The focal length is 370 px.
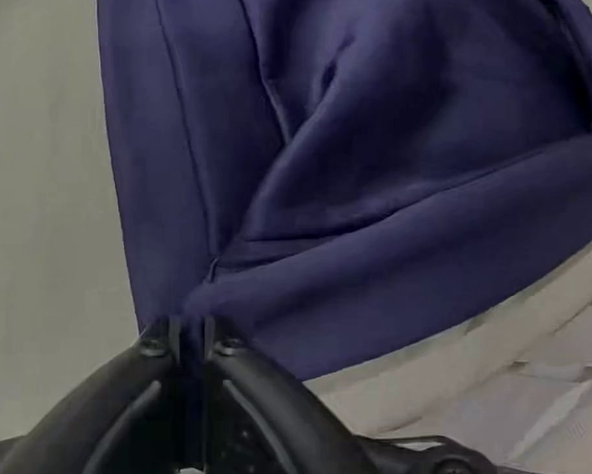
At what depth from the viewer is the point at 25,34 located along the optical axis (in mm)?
151

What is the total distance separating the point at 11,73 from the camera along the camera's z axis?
148mm

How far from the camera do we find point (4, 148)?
0.147m

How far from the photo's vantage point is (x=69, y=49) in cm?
15.9

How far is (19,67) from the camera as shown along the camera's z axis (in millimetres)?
150

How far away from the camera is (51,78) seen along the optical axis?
0.509 feet

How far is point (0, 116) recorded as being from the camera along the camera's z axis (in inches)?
5.75

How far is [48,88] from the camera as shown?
15.5cm

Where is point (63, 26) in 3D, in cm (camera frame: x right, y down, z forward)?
(-13.0, -12.1, 15.9)

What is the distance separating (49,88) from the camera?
155mm
